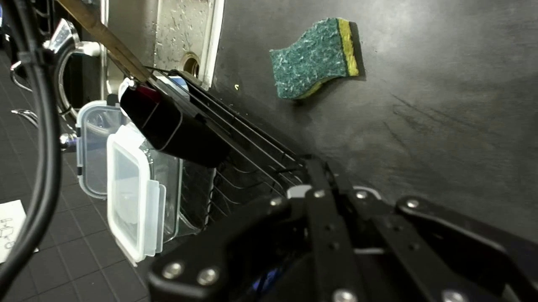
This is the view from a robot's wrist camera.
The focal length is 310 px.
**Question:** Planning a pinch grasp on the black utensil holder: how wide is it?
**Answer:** 5.4 centimetres

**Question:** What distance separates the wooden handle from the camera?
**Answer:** 28.7 centimetres

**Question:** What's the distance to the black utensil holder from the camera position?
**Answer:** 37.8 centimetres

